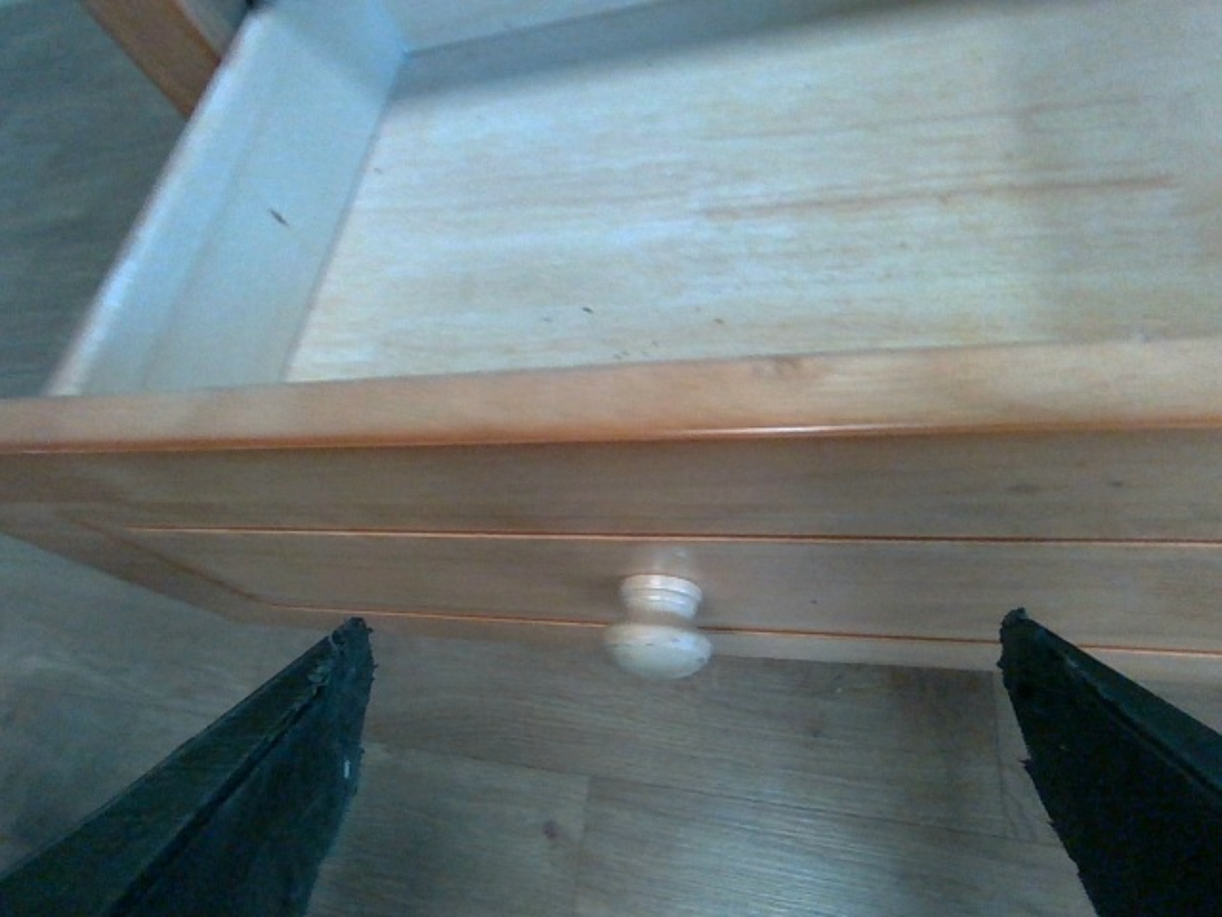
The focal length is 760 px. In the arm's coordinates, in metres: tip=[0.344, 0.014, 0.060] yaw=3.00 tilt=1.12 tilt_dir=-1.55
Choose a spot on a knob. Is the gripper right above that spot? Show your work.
Knob: pixel (659, 627)
Spot straight below the gripper: (839, 876)
Offset right in the picture ≈ -0.017 m
Offset up in the picture ≈ 0.025 m
Picture right, in the arm's axes = (cos(yaw), sin(yaw)) = (cos(3.00), sin(3.00)) = (-0.990, 0.141)
Picture up, in the arm's axes = (-sin(yaw), cos(yaw)) = (-0.141, -0.990)
Move = offset right * picture right + offset up * picture up = -0.017 * (-0.990, 0.141) + 0.025 * (-0.141, -0.990) = (0.013, -0.027) m
New position = tip + move = (0.344, 0.014) + (0.013, -0.027) = (0.357, -0.013) m
Distance to move = sqrt(0.013^2 + (-0.027)^2) = 0.030 m
Lined up (within 0.02 m)? 0.030 >= 0.02, so no
